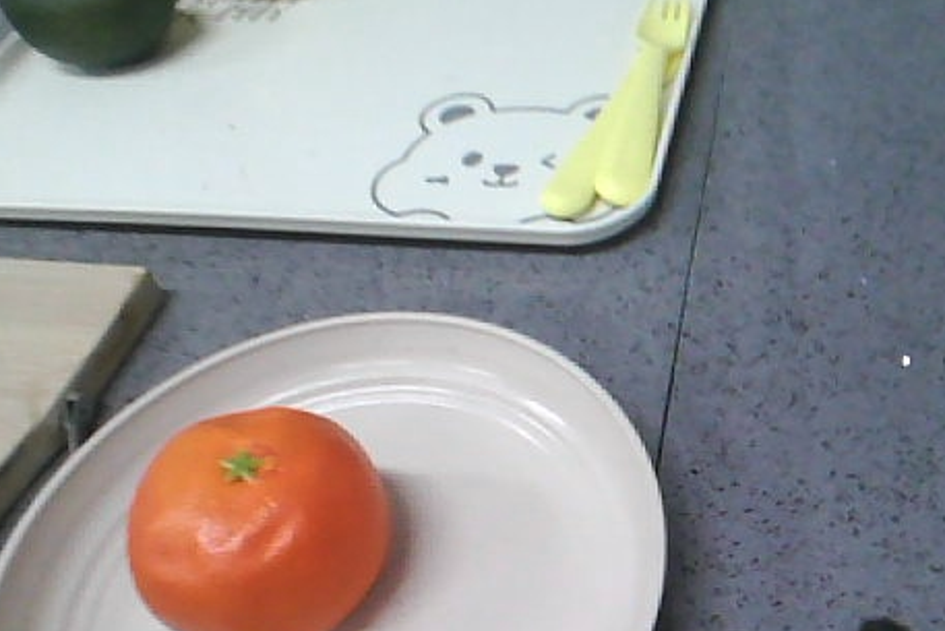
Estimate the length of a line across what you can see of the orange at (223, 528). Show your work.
Real size ≈ 7.0 cm
Edges: (129, 528), (389, 528)
Apparent size = 389 − 129 = 260 px
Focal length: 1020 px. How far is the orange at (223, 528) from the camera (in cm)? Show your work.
Distance = focal length × real size / apparent size = 1020 × 7.0 / 260 = 27.5 cm
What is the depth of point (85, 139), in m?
0.50
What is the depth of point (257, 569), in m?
0.27
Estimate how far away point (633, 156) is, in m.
0.42
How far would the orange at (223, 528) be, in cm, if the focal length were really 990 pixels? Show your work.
Distance = focal length × real size / apparent size = 990 × 7.0 / 260 = 26.7 cm
